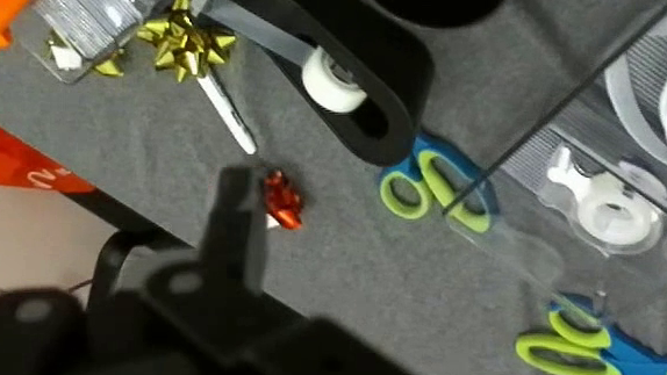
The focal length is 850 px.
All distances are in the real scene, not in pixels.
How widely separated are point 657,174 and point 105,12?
356 millimetres

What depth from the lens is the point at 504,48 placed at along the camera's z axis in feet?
1.67

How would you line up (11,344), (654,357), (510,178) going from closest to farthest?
(11,344)
(510,178)
(654,357)

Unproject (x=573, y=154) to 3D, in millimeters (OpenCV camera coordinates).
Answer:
(149, -21, 529)

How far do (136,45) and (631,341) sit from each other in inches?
16.96

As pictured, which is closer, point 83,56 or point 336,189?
point 83,56

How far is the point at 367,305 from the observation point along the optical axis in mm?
752

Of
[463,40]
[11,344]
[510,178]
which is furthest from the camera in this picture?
[510,178]

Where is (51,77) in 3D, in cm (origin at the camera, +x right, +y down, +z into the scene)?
(-24.5, -9.6, 73.7)

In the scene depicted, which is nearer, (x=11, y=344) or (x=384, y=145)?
(x=11, y=344)

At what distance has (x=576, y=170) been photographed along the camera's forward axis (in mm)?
533

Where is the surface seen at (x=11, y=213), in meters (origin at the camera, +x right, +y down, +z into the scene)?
(-0.754, 0.057, 2.019)

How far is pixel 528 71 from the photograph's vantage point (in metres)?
0.51

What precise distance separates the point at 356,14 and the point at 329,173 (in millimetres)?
172

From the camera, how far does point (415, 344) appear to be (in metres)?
0.76

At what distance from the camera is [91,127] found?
761 millimetres

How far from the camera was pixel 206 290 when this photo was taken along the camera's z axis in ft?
0.38

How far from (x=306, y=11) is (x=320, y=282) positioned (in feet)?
1.06

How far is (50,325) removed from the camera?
0.11m

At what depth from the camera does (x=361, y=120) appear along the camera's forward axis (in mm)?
531

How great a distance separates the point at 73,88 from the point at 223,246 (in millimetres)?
646

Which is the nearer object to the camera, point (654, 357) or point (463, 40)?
point (463, 40)

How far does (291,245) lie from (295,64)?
0.806 ft
